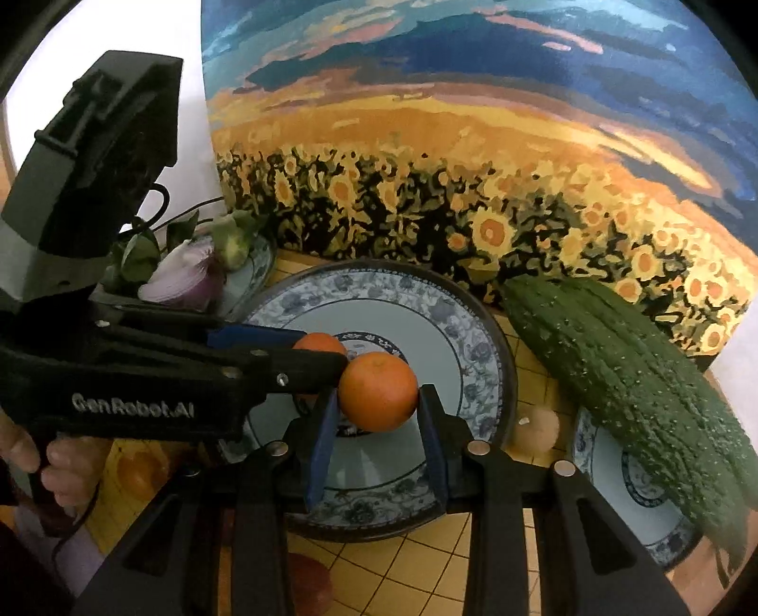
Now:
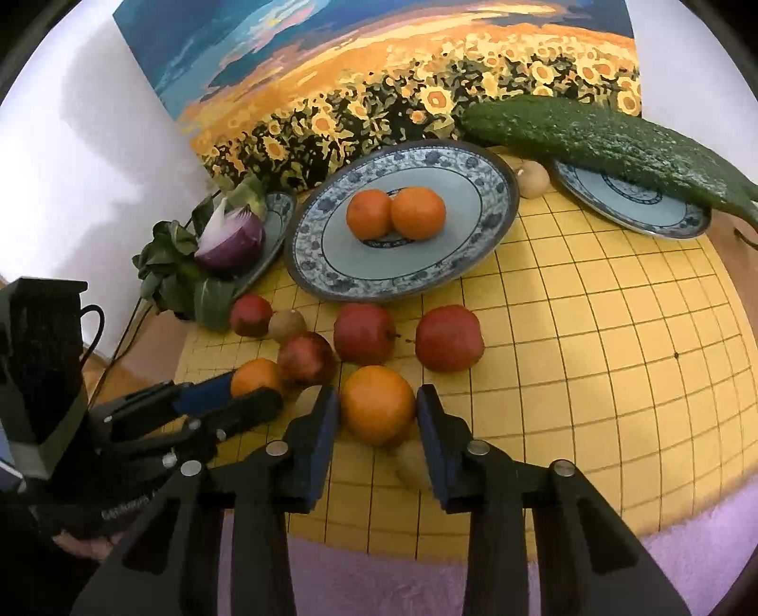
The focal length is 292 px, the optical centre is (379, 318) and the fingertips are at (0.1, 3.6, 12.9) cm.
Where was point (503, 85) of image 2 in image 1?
[587, 255]
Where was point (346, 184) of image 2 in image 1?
[329, 285]
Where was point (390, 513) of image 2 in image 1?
out of view
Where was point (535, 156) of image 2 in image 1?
[562, 390]
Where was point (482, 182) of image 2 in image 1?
[474, 396]
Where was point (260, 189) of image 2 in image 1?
[251, 228]
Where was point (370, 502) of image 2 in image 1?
out of view
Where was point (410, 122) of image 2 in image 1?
[445, 244]
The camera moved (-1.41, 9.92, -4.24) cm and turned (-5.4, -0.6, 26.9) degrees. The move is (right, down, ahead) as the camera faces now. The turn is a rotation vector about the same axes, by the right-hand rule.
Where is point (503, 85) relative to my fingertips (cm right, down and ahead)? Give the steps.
Match in image 1: (587, 255)
Lens distortion: too large to triangulate
Depth ≈ 17.5 cm
Right of the camera ≈ 10.7 cm
Down from the camera ≈ -20.2 cm
Offset = (right, down, depth) - fingertips = (10.7, -20.2, 17.5) - (0.1, 3.6, 12.9) = (10.6, -23.8, 4.6) cm
Between the fingers? no
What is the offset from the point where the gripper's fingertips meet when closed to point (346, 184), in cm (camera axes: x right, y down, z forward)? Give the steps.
Match in image 1: (329, 285)
Lens distortion: too large to triangulate
Depth ≈ 24.5 cm
Right of the camera ≈ -3.0 cm
Down from the camera ≈ -12.2 cm
Offset = (right, down, depth) - fingertips = (-3.0, -12.2, 24.5) - (0.1, 3.6, 12.9) = (-3.1, -15.8, 11.6) cm
Between the fingers? no
